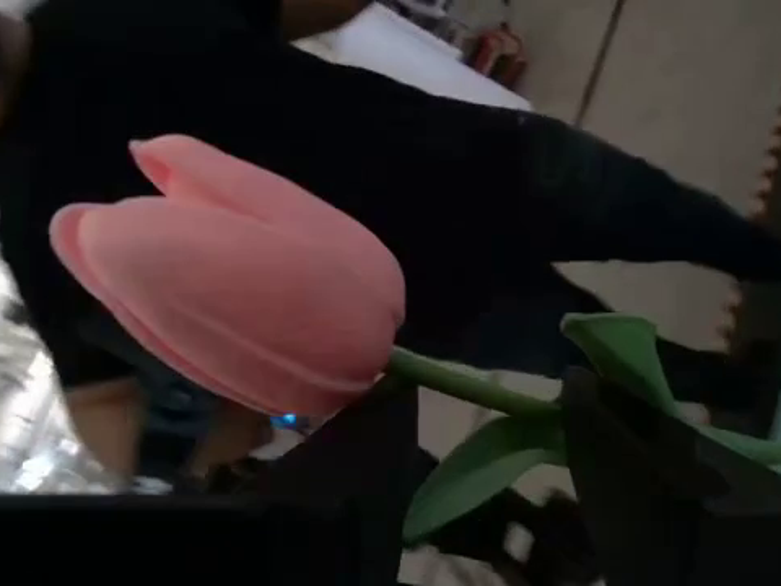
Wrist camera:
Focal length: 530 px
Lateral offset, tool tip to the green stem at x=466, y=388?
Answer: Left: 0.006 meters.
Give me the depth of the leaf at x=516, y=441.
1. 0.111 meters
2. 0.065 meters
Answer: 1
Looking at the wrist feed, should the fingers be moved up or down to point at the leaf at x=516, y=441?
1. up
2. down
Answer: 2
